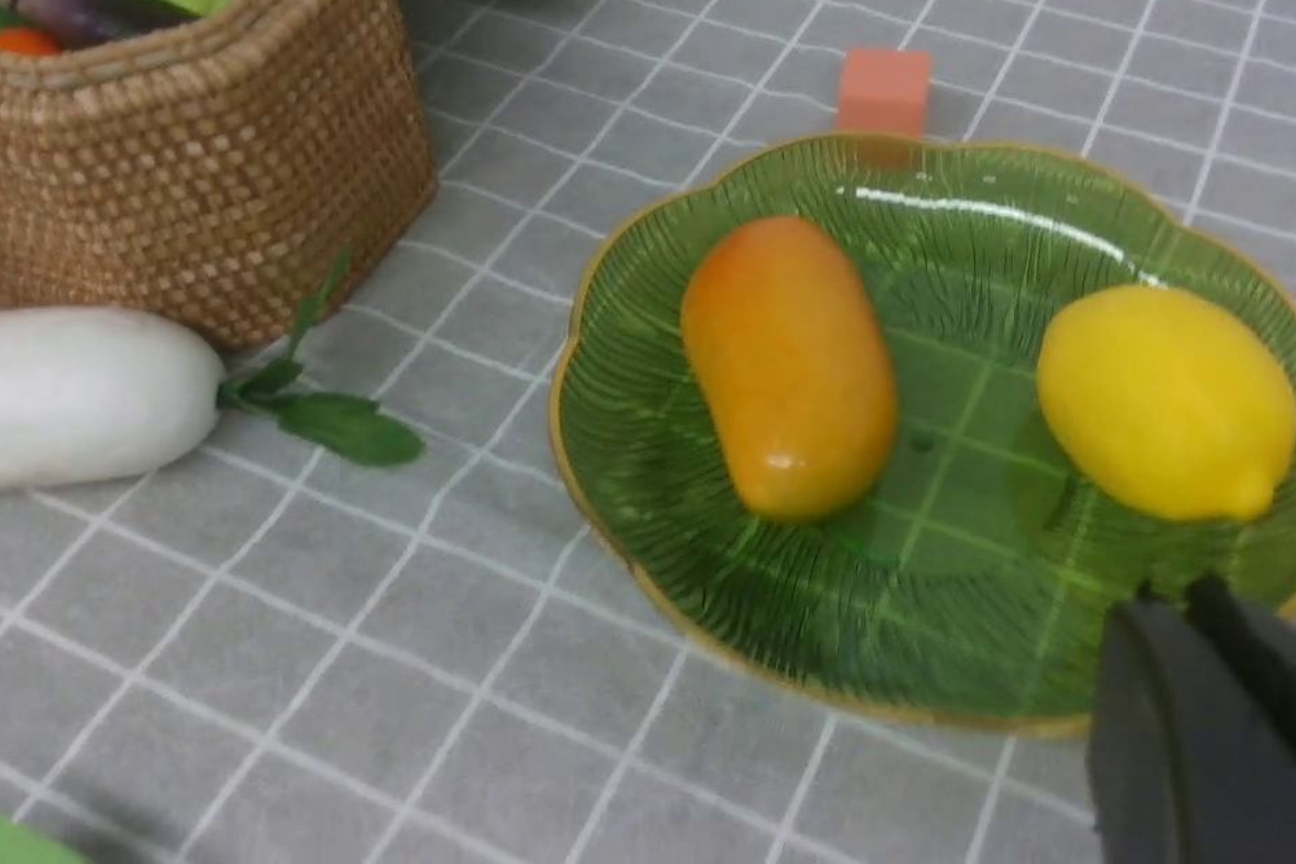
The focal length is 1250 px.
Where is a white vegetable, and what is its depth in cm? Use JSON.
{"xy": [51, 394], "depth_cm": 38.7}
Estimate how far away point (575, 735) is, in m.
0.361
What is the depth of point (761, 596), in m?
0.389
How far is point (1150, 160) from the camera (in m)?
0.529
